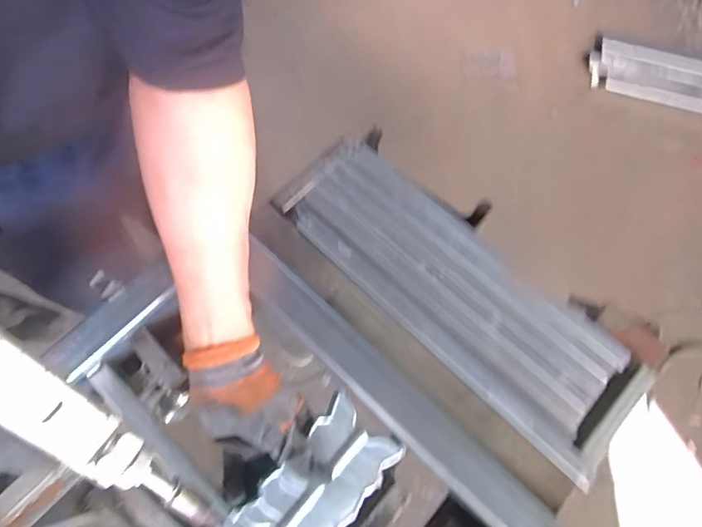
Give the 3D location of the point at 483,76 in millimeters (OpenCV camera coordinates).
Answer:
(536, -763, 1910)

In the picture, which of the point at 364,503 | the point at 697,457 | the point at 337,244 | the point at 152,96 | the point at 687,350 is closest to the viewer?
the point at 152,96

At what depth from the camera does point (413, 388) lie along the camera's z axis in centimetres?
43.2

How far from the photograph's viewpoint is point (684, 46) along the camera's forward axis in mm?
2066

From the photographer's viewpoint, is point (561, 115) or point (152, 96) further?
point (561, 115)

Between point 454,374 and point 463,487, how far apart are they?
9.9 cm

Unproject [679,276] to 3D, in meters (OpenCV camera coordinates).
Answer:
(1.129, 0.045, 1.636)

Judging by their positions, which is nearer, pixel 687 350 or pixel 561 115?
pixel 687 350

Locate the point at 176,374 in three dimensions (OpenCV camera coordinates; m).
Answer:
(-0.168, 0.106, 0.439)

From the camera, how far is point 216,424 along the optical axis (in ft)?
1.373

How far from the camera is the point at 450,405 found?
430 mm

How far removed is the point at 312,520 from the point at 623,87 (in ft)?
6.685

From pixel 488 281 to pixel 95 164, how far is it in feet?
1.452

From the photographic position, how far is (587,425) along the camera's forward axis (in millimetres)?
470

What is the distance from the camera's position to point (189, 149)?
1.145 ft

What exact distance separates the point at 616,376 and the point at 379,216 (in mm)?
298

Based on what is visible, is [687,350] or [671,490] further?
[687,350]

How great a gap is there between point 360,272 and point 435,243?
3.96 inches

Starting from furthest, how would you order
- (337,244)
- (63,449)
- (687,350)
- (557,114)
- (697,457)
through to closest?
(557,114), (687,350), (697,457), (337,244), (63,449)

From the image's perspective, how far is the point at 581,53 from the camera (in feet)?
6.349

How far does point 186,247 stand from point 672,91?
7.152 feet

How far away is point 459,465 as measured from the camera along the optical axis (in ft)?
1.326

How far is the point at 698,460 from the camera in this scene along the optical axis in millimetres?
1340
